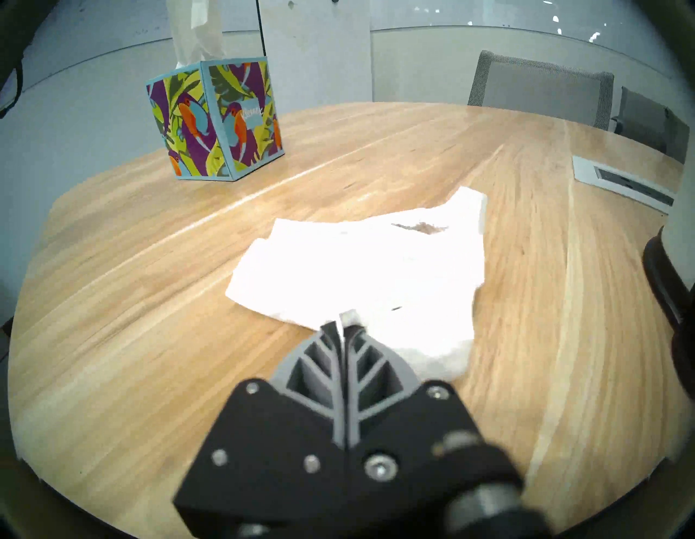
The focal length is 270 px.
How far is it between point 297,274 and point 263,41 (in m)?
2.107

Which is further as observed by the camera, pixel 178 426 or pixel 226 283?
pixel 226 283

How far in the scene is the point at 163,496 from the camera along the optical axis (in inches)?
2.65

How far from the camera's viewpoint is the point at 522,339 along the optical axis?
11.0 centimetres

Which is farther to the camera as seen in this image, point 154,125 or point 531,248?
point 154,125

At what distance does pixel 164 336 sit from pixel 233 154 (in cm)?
23.4

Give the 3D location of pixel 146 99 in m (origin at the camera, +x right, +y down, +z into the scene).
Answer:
(-1.208, -0.996, 1.362)

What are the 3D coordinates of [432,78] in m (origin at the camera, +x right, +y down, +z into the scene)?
(0.826, -1.717, 2.269)

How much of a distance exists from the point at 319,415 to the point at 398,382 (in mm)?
26

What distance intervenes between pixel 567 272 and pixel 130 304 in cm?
26.5

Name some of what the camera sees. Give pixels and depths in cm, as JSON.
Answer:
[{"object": "colourful tissue box", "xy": [216, 119], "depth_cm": 26.1}, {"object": "white tissue", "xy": [360, 263], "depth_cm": 14.9}]

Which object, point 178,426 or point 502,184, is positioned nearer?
point 178,426

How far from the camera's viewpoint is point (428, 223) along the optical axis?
17.4 centimetres

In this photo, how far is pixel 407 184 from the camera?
257 millimetres

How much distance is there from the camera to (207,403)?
9.7 centimetres

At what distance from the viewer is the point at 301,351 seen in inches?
3.65

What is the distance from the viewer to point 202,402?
0.319ft

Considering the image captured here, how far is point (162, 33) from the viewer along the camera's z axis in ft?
4.075
